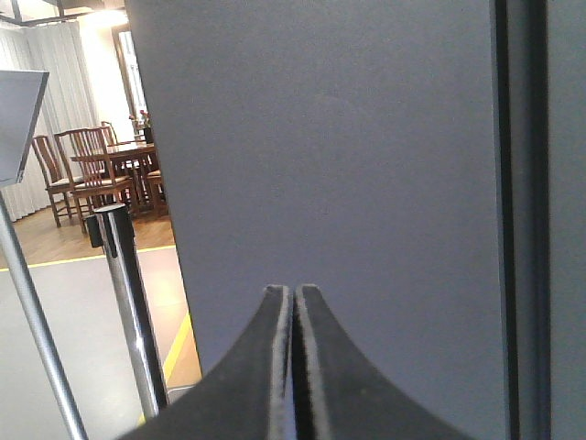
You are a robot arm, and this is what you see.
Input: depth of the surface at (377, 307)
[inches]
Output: 21.4in or so.
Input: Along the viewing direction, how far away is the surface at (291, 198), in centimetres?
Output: It's about 51.5cm away.
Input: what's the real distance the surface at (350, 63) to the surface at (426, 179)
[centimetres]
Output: About 14.8cm.
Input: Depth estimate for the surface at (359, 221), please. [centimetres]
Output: It's roughly 51.9cm from the lens.
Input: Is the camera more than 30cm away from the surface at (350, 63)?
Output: Yes
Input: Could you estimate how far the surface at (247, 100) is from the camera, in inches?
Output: Its depth is about 19.2in.
